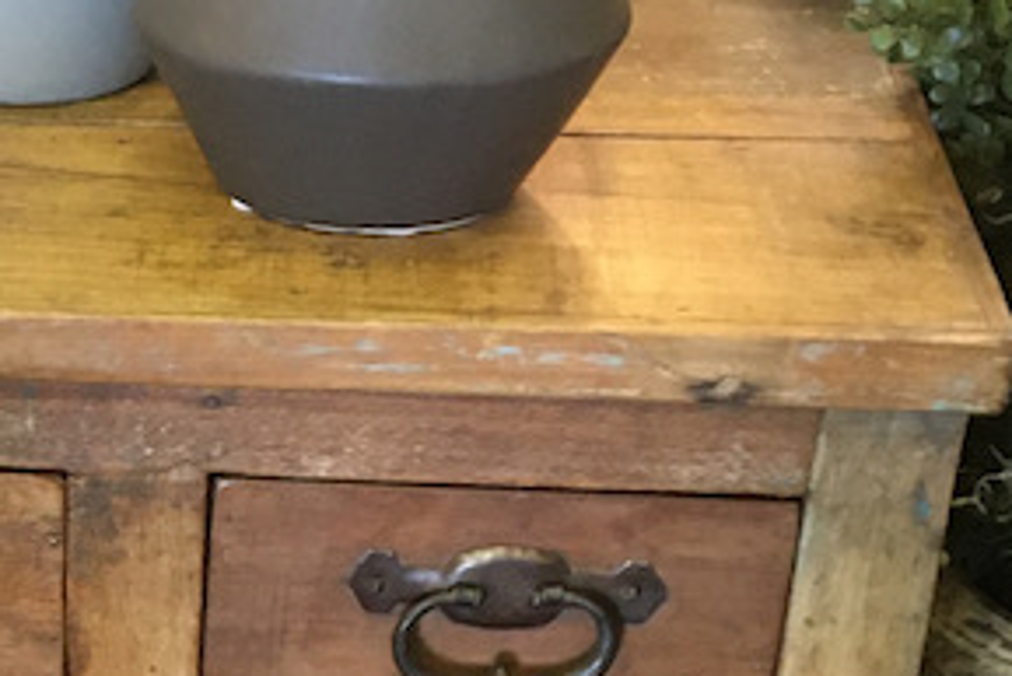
### Let me know the depth of the spot at pixel [695, 558]. I need it in m.
Roughly 1.73 meters from the viewpoint.

### The spot at pixel [695, 558] is how far from the wooden drawer @ [491, 618] (m)?
0.08 meters or so.

### Say the depth of the wooden drawer @ [491, 618]. I need it in m.
About 1.75 meters.

### The spot at pixel [996, 61]: less than 1 meter from camera? True or false?
False.

### In this picture, how far from the camera is the spot at pixel [12, 537] (m)?
Around 1.77 meters.

### Depth reading at the spot at pixel [211, 267] (m)?
Depth: 1.73 meters.

### Straight-line distance, the spot at pixel [12, 537] to the spot at pixel [996, 61] (m)?
Just about 0.47 meters.

